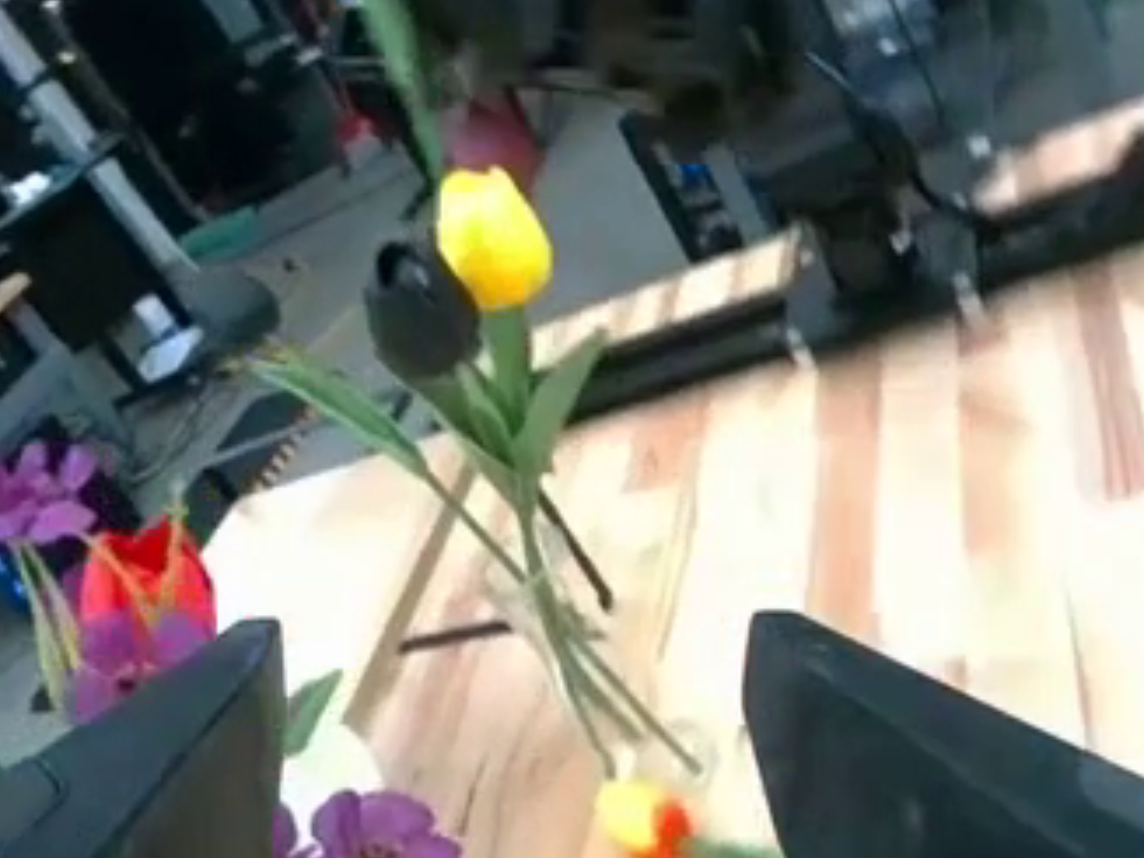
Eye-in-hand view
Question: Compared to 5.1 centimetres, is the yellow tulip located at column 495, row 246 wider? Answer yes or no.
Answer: no

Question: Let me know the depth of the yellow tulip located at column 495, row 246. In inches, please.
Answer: around 13.8 inches

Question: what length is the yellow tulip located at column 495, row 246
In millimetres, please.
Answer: around 45 millimetres

